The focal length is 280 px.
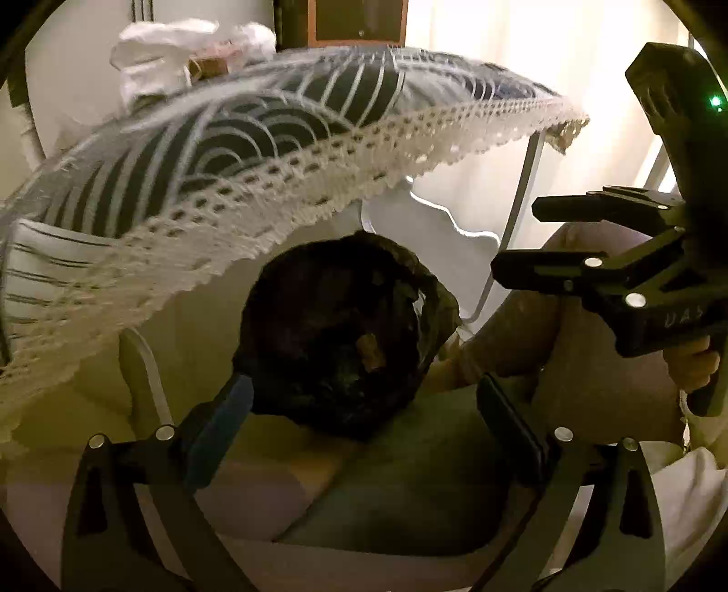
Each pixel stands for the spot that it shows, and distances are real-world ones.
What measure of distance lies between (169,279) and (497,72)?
29.6cm

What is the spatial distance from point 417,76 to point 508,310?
0.275m

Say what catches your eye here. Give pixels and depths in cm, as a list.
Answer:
- black bag [337,337]: 45.5 cm

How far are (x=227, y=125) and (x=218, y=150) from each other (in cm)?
1.1

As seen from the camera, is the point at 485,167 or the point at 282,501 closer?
the point at 282,501

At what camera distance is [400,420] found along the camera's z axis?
30.5 centimetres

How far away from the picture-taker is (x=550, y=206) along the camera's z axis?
0.509 feet

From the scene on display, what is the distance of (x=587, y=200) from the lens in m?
0.135

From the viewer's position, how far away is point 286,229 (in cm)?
11.7

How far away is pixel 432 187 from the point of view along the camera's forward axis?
3.988ft

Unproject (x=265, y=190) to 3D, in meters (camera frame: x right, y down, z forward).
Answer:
(-0.038, -0.041, 0.098)

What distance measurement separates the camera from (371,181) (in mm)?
131

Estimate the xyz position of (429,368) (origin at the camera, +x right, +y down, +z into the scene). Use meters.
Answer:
(0.084, 0.091, 0.341)

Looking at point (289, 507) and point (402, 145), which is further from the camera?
point (289, 507)

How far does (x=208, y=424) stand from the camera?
7.0cm

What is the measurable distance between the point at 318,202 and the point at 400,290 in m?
0.292

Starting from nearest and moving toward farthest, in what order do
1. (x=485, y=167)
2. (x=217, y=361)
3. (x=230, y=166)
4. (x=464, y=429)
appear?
(x=230, y=166) → (x=464, y=429) → (x=217, y=361) → (x=485, y=167)

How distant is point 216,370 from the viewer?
30.68 inches
